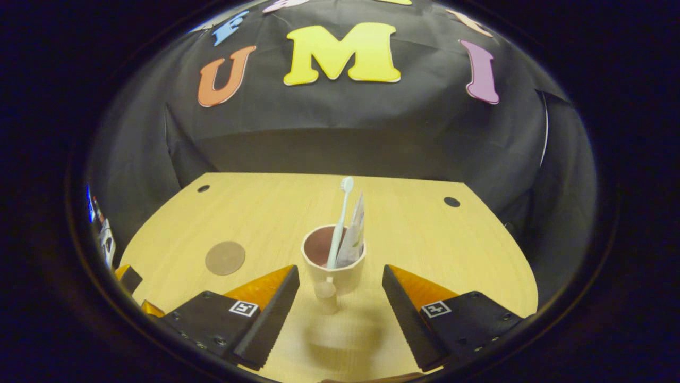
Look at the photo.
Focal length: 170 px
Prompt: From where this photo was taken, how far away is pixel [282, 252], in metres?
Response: Roughly 0.287m

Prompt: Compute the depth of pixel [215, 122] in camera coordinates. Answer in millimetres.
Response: Roughly 461mm

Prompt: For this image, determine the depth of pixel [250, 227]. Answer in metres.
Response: Roughly 0.338m

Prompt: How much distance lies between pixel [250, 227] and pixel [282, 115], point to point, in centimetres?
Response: Roughly 38.4cm

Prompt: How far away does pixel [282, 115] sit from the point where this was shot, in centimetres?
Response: Roughly 45.3cm

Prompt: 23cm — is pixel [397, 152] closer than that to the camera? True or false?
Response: False

